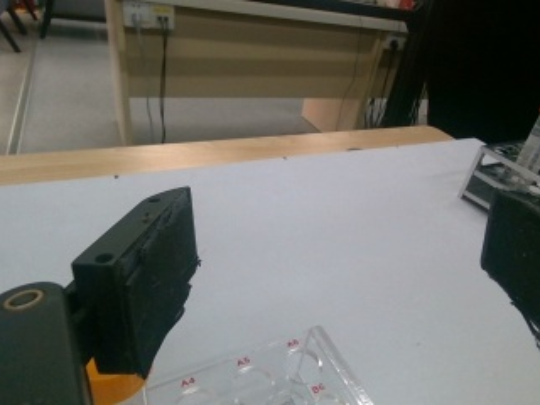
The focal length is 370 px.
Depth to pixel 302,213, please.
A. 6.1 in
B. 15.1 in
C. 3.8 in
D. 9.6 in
B.
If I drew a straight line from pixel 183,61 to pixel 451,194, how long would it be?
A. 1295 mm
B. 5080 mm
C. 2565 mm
A.
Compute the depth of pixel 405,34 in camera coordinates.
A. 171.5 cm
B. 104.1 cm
A.
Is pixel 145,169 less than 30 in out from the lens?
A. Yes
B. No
A.
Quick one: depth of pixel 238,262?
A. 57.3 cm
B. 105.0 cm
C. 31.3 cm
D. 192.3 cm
C.
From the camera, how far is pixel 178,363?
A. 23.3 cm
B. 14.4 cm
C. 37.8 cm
A.
